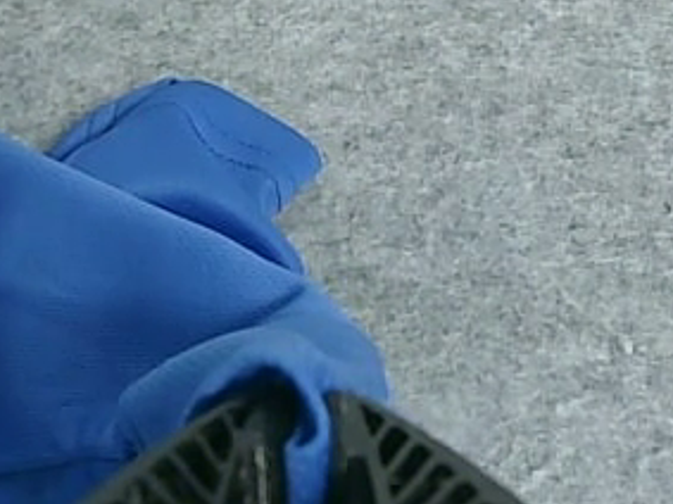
Input: Let me know the depth of point column 51, row 355.
Output: 207 mm
Input: Tell me the distance between point column 58, row 317 and point column 521, row 98.
Output: 163 mm
Input: How far from the camera would you say point column 58, row 317 is?
Output: 206 mm
Input: What distance is point column 533, row 229 from the camera at?
Output: 296 mm
Input: How far back from the lens is point column 664, row 452?
Output: 268 mm
Input: Which is at a greater distance from the camera, point column 77, row 248 or point column 521, row 98?
Output: Point column 521, row 98
Input: What's the range from the camera to point column 1, row 312?
Output: 211 mm
Input: For the log: distance between point column 51, row 355 and point column 533, row 229?
Output: 143 mm
